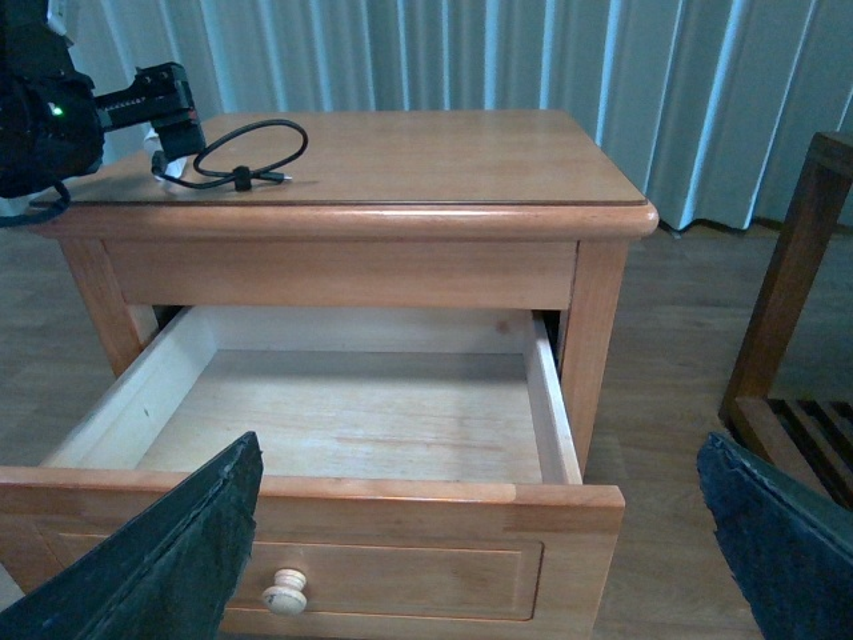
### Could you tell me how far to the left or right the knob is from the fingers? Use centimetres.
Left by 8.7 cm.

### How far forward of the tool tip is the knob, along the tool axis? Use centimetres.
10.2 cm.

